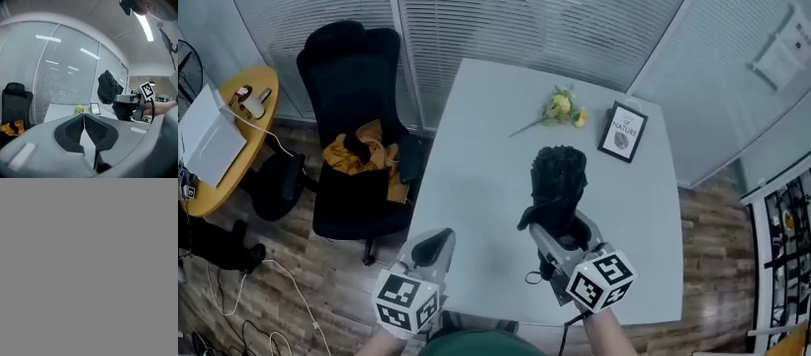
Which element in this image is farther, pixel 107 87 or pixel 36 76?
pixel 36 76

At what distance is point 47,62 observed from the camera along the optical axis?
655 millimetres

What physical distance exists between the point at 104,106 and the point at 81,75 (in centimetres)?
108.2

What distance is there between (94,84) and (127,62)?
2.568 m

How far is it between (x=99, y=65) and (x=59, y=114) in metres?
1.288

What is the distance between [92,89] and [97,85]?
16.4 cm

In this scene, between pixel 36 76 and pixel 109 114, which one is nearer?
pixel 36 76

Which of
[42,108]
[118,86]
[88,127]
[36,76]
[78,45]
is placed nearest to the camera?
[88,127]

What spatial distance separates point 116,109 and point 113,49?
2.156m

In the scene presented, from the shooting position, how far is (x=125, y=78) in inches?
89.61

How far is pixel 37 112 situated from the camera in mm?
638

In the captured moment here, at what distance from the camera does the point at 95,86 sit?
1.210 m

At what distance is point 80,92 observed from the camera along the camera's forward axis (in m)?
1.029

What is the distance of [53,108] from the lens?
2.100 ft

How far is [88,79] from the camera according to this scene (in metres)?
1.092

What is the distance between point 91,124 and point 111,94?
0.524 ft

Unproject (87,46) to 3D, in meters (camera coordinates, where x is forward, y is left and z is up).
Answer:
(0.993, 0.026, 0.980)

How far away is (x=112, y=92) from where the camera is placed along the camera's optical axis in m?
0.207

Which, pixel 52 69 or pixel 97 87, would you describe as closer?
pixel 52 69

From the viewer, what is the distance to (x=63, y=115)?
1.860ft

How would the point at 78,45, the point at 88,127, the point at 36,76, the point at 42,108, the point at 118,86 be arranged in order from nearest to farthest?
1. the point at 88,127
2. the point at 118,86
3. the point at 36,76
4. the point at 42,108
5. the point at 78,45

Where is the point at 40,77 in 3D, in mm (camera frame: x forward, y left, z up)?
(634, 770, 188)

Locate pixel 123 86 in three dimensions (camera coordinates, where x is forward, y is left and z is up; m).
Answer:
(2.145, -1.529, 0.096)
